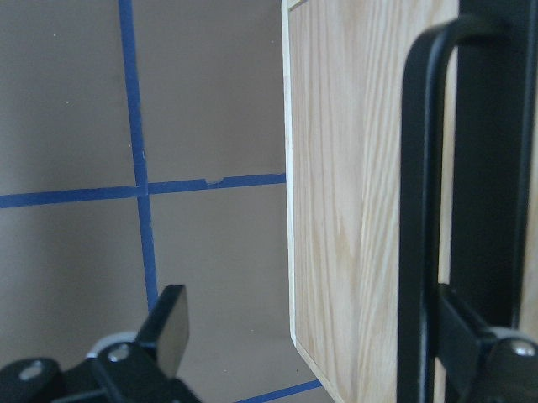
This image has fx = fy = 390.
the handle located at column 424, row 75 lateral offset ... Right: 0.036 m.
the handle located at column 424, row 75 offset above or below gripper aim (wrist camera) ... Up: 0.084 m.
